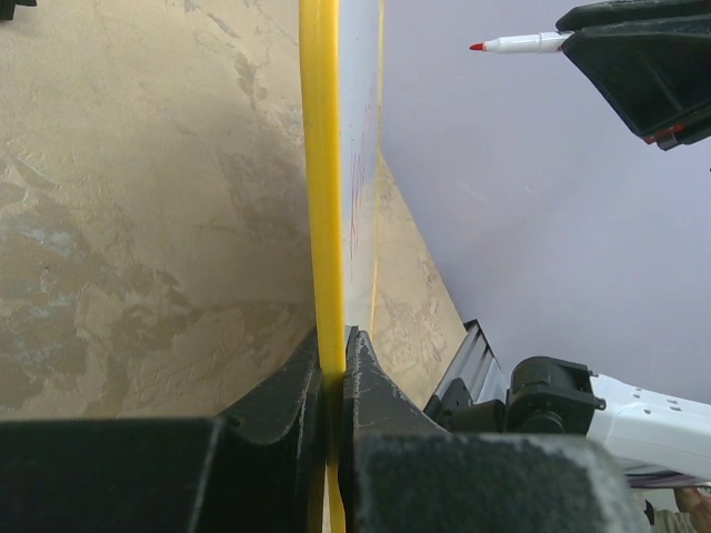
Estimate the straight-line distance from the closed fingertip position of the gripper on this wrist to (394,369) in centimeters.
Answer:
30.9

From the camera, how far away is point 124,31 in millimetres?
308

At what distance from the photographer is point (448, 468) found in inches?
1.26

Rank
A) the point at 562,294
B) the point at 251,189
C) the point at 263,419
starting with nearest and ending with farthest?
the point at 263,419 → the point at 251,189 → the point at 562,294

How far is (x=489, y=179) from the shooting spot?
670mm

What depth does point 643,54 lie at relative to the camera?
0.715ft

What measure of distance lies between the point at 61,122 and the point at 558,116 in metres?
0.601

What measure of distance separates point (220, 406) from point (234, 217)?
0.472 feet

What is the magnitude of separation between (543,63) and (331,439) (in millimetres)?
657

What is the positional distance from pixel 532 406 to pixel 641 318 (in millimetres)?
368

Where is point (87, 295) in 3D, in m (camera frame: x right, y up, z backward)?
(-0.136, -0.013, -0.212)

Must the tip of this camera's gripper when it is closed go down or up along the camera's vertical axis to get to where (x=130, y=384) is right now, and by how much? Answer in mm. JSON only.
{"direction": "down", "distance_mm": 32}

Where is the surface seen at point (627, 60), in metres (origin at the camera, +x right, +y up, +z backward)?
(0.136, 0.108, -0.221)

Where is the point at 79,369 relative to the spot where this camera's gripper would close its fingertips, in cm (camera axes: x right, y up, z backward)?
(-12.1, -2.1, -4.8)

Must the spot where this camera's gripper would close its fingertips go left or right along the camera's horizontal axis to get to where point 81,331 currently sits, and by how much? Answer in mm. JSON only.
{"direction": "left", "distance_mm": 125}

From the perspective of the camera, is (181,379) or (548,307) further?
(548,307)

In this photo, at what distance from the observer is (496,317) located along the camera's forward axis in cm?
71.7

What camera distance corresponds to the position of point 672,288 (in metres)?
0.610

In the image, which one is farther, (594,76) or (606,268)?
(606,268)

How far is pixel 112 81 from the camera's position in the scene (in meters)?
0.279

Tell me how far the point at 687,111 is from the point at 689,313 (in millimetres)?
496

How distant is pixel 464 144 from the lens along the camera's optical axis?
26.44 inches

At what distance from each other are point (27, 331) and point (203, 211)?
5.53 inches

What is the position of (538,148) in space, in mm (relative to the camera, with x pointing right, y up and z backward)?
(258, 179, -634)

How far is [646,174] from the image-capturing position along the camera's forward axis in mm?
589

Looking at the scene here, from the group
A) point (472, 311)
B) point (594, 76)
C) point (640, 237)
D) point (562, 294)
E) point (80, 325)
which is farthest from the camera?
point (472, 311)

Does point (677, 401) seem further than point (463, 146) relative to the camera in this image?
No
